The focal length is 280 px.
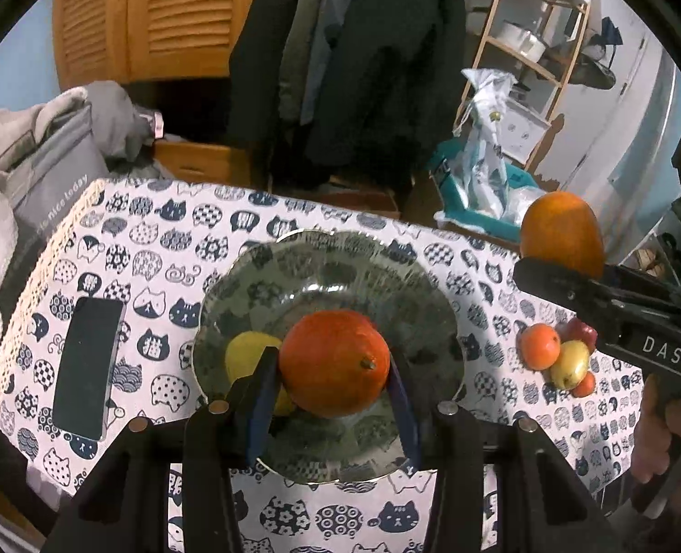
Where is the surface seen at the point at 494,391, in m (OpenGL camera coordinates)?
(0.172, -0.127, -0.260)

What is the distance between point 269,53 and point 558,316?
2.318ft

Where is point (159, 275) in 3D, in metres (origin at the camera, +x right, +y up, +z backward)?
(-0.211, 0.002, -0.280)

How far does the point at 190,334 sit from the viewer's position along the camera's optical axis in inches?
10.20

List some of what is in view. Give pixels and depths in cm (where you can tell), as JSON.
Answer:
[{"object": "black phone", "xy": [86, 367]}, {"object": "grey bag", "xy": [45, 174]}, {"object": "patterned glass plate", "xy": [333, 265]}, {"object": "yellow fruit", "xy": [246, 356], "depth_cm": 20.6}, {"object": "cat-print tablecloth", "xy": [149, 246], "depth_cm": 28.9}]

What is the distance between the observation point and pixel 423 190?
0.631 m

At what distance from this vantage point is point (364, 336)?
0.101 meters

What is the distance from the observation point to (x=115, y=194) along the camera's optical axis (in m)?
0.305

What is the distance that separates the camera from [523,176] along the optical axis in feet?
2.228

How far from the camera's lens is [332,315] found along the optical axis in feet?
0.354

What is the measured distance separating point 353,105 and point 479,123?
0.250 meters

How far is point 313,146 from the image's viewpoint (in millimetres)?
502

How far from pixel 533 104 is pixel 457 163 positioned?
478 millimetres

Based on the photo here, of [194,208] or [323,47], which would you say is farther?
[323,47]

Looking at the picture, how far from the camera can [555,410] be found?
28.2cm

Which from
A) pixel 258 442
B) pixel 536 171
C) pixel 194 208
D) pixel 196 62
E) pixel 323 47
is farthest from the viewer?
pixel 536 171

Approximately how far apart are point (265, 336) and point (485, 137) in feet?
1.790

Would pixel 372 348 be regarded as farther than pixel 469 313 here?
No
